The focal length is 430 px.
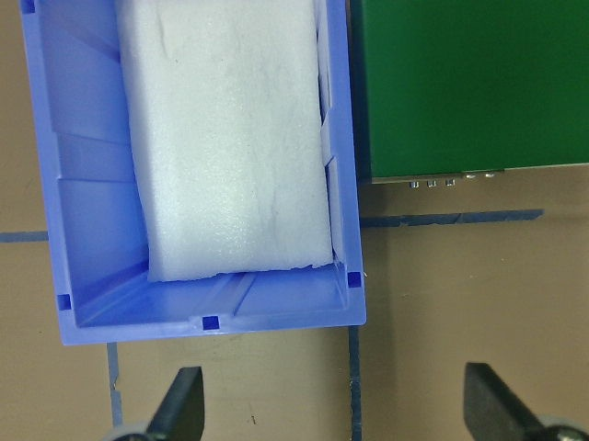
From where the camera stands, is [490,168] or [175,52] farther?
[175,52]

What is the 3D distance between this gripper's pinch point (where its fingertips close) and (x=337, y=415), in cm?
30.7

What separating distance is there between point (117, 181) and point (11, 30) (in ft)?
0.664

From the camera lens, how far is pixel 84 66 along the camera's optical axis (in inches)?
12.81

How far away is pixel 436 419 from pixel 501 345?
3.88 inches

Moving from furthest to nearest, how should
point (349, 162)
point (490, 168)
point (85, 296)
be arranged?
point (490, 168), point (85, 296), point (349, 162)

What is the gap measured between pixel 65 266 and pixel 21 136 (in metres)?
0.208

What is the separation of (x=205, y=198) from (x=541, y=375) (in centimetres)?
37.2

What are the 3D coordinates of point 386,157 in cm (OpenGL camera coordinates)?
(7.1, 5.1, -33.7)

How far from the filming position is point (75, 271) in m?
0.293

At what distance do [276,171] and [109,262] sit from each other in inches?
6.22

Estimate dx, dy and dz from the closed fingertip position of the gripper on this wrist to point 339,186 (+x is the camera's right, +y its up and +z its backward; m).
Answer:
(0.015, 0.081, -0.116)

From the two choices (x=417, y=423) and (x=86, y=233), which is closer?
(x=86, y=233)

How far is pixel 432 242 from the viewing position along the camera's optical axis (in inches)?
16.39

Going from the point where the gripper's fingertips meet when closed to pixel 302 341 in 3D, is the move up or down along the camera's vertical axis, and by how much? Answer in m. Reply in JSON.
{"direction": "down", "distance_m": 0.062}

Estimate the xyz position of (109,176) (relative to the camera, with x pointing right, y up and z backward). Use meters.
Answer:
(-0.152, 0.037, -0.346)

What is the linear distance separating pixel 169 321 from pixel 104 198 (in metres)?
0.119

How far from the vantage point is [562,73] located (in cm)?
32.8

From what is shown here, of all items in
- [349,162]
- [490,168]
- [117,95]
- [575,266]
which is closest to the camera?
[349,162]

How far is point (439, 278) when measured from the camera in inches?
16.50

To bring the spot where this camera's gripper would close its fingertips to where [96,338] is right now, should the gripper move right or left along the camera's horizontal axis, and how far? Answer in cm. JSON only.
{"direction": "left", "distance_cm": 14.9}

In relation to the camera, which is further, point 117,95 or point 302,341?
point 302,341

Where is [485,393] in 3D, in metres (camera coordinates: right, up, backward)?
(0.056, -0.051, -0.127)

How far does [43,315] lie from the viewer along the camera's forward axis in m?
0.432

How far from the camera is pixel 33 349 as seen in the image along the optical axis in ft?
1.426

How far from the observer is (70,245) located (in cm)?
29.1

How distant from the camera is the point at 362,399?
0.430m
